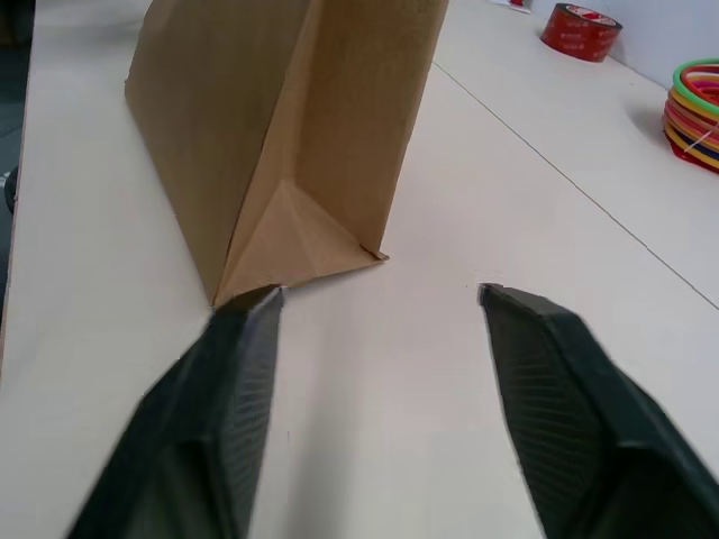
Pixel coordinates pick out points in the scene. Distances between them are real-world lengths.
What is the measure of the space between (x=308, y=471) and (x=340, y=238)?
0.390 ft

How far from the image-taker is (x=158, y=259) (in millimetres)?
221

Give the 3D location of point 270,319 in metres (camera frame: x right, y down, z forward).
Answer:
(-0.016, 0.010, 0.084)

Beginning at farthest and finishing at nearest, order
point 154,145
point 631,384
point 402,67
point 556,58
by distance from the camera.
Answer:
1. point 556,58
2. point 154,145
3. point 402,67
4. point 631,384

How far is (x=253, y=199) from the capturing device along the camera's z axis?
0.623ft

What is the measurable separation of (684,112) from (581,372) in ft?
1.74

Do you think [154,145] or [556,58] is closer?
[154,145]

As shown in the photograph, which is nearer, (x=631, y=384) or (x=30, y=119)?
(x=631, y=384)

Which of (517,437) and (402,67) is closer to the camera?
(517,437)

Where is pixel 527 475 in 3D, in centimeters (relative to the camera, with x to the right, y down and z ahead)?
(3.0, 3.6, 7.6)

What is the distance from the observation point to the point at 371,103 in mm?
197

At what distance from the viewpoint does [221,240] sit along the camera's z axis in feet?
0.65

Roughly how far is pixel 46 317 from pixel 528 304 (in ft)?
0.65

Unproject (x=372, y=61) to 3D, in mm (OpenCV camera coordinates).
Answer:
(8, -87, 186)

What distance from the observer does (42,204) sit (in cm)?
23.8

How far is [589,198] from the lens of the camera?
1.205 feet

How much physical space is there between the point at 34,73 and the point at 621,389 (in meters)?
0.42

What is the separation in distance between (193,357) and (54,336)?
156mm

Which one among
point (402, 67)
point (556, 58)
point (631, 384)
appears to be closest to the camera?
point (631, 384)

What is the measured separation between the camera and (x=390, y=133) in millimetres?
201

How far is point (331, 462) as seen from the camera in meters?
0.17

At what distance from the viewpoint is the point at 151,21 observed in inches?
10.56

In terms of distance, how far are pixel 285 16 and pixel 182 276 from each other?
0.12 metres
